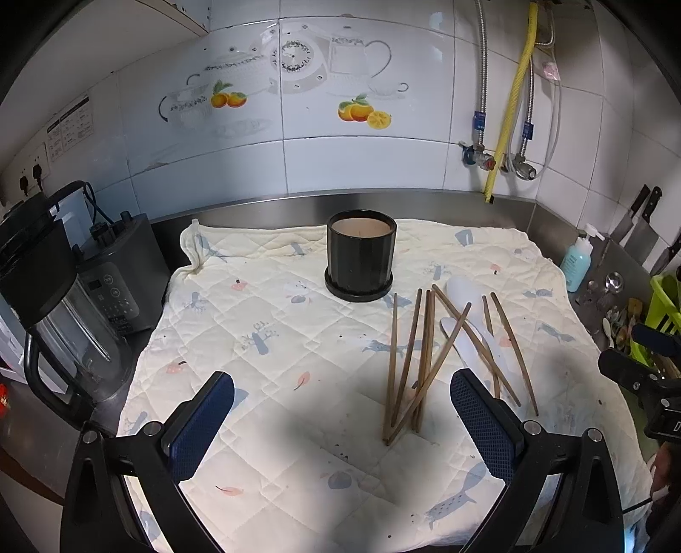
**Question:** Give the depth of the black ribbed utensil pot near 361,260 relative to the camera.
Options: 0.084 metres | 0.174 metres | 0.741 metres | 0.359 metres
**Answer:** 0.359 metres

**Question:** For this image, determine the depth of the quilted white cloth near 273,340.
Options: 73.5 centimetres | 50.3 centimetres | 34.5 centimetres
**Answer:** 34.5 centimetres

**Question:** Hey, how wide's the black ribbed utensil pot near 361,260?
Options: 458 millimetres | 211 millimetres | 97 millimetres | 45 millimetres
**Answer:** 97 millimetres

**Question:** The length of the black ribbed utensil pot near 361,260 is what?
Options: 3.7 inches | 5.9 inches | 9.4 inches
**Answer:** 5.9 inches

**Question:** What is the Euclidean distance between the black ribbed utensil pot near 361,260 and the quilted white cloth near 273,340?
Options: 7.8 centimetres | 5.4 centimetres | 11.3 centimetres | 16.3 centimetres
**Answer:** 16.3 centimetres

